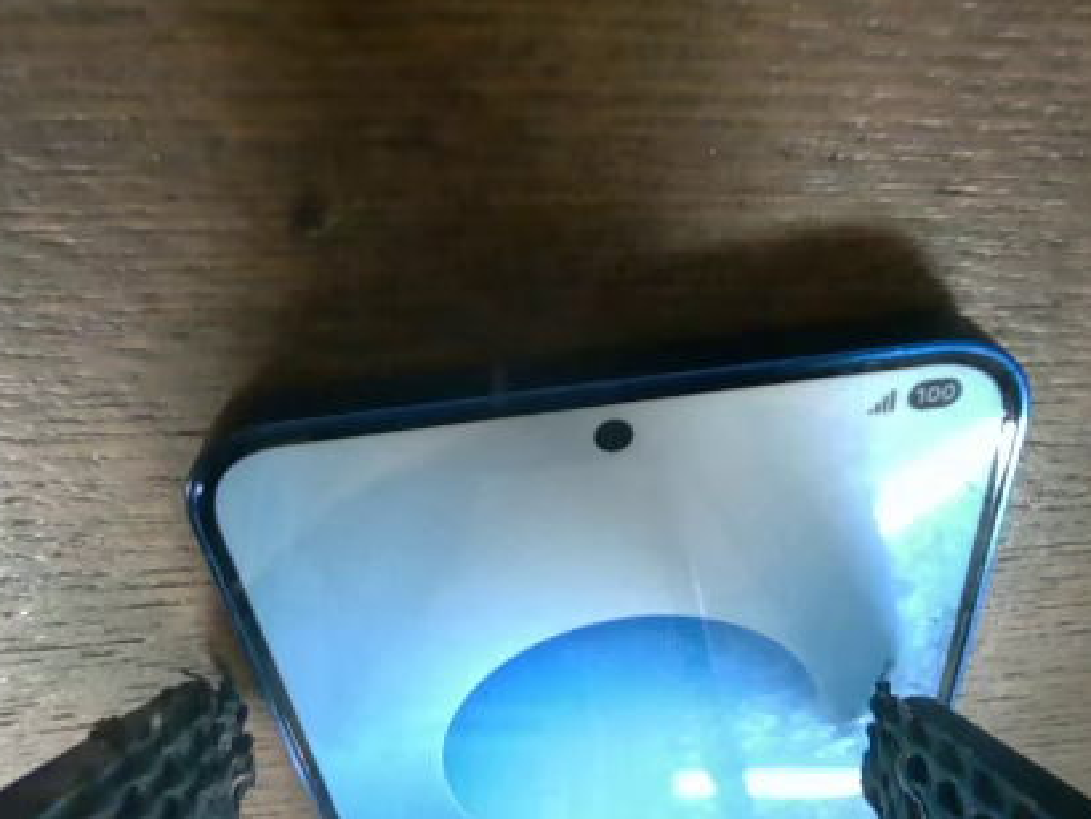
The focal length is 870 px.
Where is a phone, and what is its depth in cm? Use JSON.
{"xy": [586, 573], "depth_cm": 8.5}
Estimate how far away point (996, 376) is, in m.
0.077
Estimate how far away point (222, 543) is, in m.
0.079
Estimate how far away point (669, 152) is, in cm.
7.2
